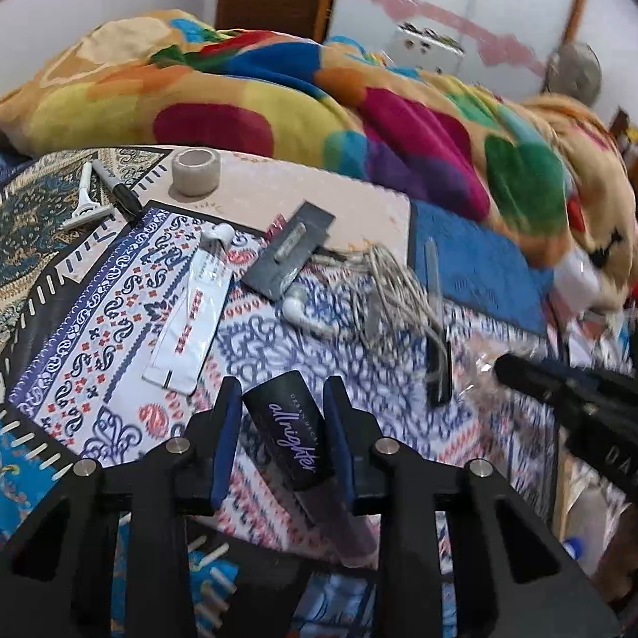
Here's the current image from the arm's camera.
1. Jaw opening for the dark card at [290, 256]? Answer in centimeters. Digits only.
2.5
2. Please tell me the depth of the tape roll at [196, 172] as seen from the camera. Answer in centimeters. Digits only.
20.0
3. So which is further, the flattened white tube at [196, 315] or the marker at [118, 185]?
marker
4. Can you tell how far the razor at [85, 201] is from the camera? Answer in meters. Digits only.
0.187
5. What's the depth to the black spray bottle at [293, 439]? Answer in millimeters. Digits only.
103
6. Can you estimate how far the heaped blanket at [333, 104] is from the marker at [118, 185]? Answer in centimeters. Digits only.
24.0
